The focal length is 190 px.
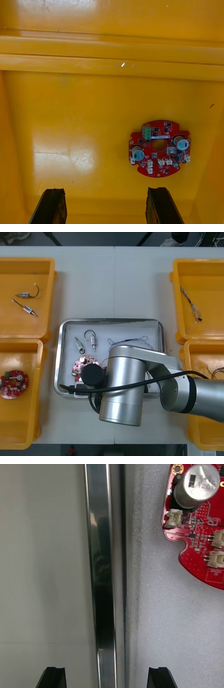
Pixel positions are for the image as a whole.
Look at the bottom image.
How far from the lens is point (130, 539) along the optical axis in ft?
0.370

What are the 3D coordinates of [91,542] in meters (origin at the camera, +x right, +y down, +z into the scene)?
(-0.010, -0.016, 0.090)

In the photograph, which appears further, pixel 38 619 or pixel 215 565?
pixel 38 619

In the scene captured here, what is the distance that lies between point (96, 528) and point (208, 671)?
130 millimetres

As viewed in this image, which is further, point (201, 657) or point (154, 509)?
point (201, 657)

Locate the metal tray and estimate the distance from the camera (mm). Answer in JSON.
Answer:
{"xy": [100, 550], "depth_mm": 91}

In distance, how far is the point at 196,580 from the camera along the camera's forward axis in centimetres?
11.8

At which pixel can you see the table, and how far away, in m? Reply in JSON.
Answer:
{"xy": [41, 550], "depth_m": 0.121}

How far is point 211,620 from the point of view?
12.4 centimetres

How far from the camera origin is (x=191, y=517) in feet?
0.322

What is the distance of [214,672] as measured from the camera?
0.440 feet

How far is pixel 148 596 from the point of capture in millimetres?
122

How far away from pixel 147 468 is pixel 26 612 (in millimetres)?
123

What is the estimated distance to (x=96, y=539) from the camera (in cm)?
9.0

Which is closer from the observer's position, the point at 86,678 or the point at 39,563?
the point at 39,563

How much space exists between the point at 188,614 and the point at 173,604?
1.3cm

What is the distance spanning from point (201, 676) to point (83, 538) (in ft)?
0.431

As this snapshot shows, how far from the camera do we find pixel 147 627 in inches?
5.03

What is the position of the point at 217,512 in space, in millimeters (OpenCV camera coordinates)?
(55, -33, 98)
